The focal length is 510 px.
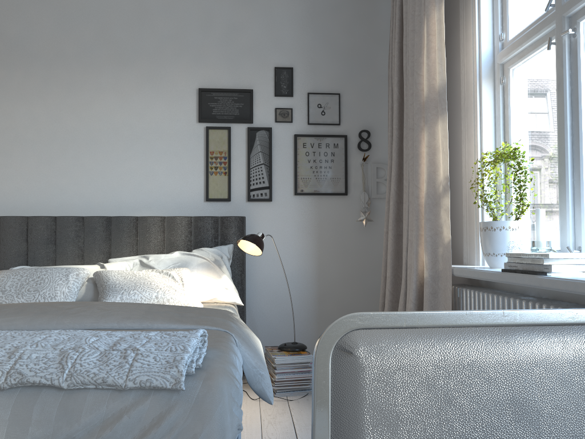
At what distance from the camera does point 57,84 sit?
3338 mm

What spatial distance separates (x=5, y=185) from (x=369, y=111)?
8.10ft

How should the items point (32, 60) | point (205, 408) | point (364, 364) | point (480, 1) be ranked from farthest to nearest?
1. point (32, 60)
2. point (480, 1)
3. point (205, 408)
4. point (364, 364)

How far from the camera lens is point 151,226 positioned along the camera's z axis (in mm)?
3199

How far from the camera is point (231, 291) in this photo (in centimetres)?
293

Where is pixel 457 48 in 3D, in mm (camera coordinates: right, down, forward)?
(917, -1001, 2819)

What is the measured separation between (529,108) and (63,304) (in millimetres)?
2227

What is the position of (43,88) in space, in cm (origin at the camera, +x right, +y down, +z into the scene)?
(-164, -92, 333)

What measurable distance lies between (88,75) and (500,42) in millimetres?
2527

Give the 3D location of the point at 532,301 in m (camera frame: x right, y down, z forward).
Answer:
(0.87, 0.26, 1.84)

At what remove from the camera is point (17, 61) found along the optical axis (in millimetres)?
3320

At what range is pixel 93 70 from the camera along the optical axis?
3.36 metres

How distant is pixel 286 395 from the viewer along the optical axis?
9.47 ft

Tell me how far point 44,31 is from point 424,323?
3.65 meters

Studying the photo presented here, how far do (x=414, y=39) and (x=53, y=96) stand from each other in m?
2.31

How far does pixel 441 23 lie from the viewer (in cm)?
247

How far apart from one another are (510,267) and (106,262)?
2.35 metres

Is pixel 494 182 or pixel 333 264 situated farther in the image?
pixel 333 264

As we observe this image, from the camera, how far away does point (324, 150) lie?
347 cm

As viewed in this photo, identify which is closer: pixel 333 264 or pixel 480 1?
pixel 480 1

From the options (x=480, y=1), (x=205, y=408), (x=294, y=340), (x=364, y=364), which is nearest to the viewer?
(x=364, y=364)

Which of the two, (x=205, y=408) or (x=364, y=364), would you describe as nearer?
(x=364, y=364)

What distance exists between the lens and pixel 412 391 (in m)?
0.44
